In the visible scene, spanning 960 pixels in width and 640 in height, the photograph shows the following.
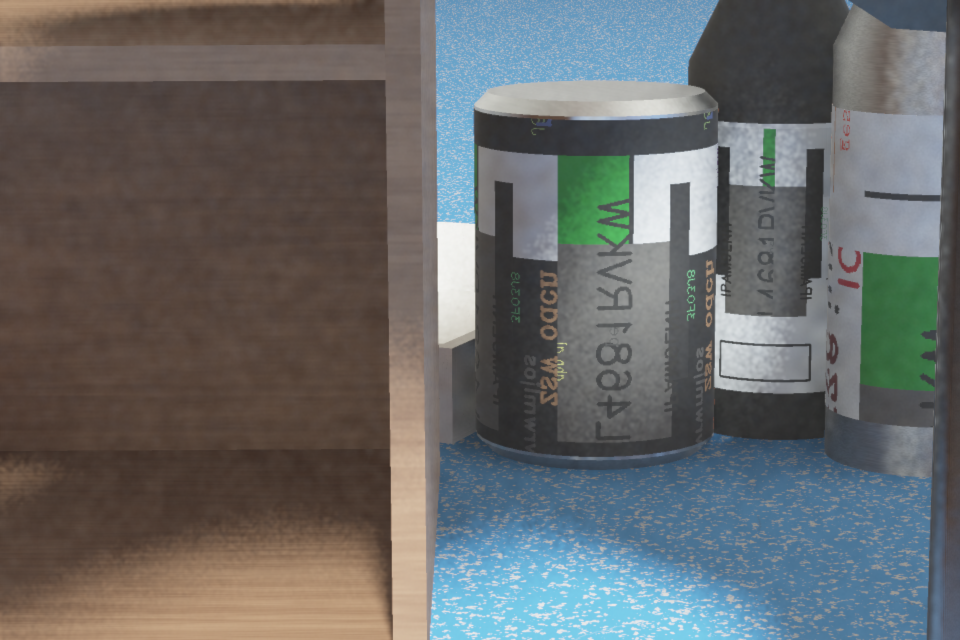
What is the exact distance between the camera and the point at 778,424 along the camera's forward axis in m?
0.733

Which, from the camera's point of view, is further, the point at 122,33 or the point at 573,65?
the point at 573,65

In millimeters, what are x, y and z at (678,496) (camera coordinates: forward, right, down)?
(669, 57, 50)

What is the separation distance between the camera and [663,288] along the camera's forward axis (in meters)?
0.689

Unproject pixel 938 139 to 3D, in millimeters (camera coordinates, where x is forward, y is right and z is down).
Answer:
(669, 131, -52)

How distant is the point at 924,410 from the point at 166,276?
225 mm

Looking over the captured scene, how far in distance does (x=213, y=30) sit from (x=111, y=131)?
0.146 m

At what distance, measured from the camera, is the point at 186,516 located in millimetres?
624

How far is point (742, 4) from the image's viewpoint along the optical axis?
0.722 m

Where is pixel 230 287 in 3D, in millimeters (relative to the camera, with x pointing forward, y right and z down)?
(686, -73, -10)

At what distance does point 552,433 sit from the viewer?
0.695m

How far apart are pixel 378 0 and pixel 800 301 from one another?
169 mm

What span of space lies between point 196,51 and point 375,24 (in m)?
0.071

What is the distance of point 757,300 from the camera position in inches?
28.60

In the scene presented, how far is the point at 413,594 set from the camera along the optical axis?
51.7cm

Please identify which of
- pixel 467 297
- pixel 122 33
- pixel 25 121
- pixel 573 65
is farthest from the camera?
pixel 573 65

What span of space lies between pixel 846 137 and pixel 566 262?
0.295 ft

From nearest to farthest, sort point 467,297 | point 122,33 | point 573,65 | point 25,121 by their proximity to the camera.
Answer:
point 122,33 → point 25,121 → point 467,297 → point 573,65

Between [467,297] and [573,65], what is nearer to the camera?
[467,297]

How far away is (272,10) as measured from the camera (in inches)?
24.03

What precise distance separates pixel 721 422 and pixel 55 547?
0.235m

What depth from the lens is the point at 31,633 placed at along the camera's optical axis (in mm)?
530
